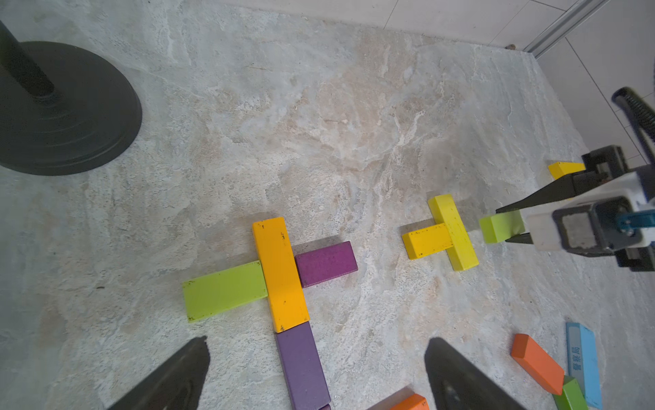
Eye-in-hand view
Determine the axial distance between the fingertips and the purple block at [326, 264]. 4.2 in
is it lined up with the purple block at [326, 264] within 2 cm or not no
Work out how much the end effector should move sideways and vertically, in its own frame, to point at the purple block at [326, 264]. right by 0.3 in / down by 1.8 in
